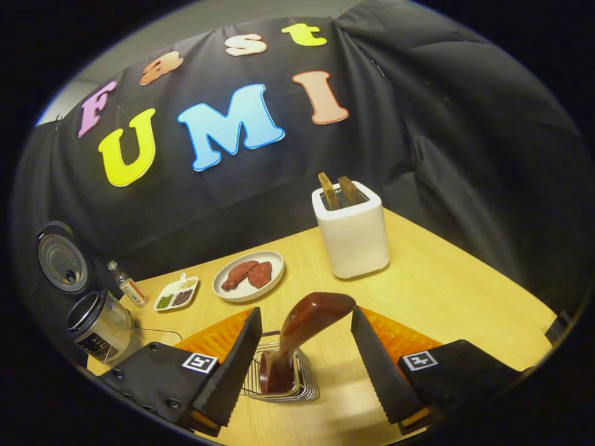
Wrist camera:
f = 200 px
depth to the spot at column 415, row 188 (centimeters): 70.7
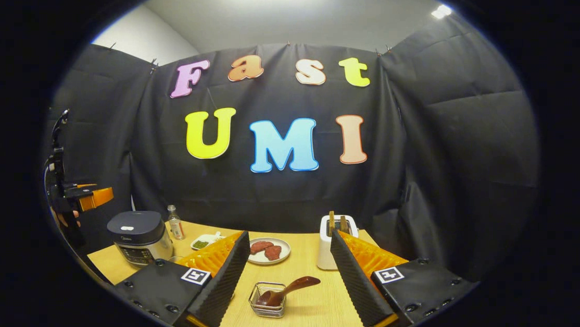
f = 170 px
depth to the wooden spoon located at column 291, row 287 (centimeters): 21.5
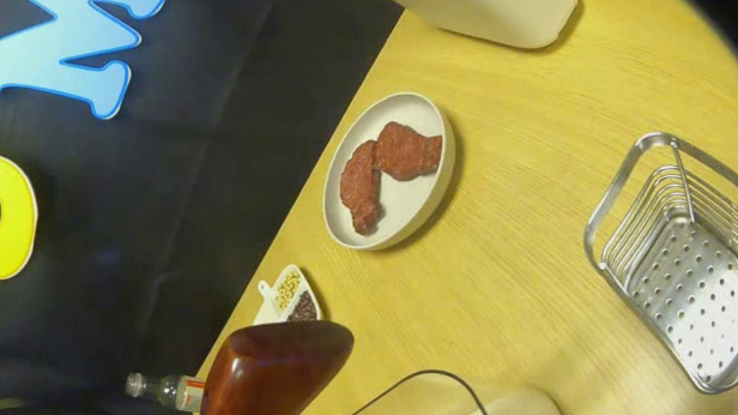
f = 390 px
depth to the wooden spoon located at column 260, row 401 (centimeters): 7.3
